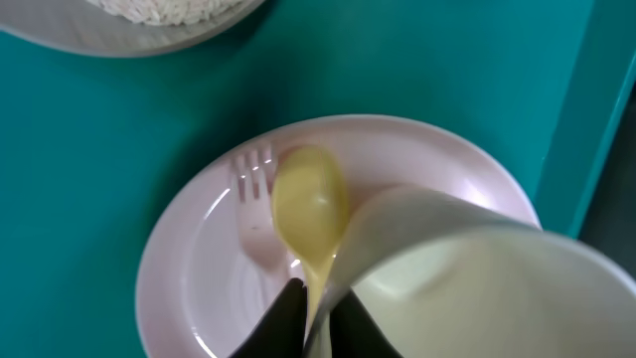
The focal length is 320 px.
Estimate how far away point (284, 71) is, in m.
0.13
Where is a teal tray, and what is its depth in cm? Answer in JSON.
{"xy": [509, 71], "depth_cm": 13.5}
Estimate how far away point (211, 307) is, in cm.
15.8
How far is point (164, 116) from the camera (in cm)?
13.3
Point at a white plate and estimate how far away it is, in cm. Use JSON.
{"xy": [202, 307], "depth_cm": 15.7}
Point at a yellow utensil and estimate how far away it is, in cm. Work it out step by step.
Location: (310, 200)
Opposite edges: (279, 235), (342, 235)
Span in the image = 342 − 279 = 63 px
Actual span ≈ 2.7 cm
Distance from the camera = focal length × actual span ÷ span in the image = 320 × 2.7 ÷ 63 = 13.7 cm
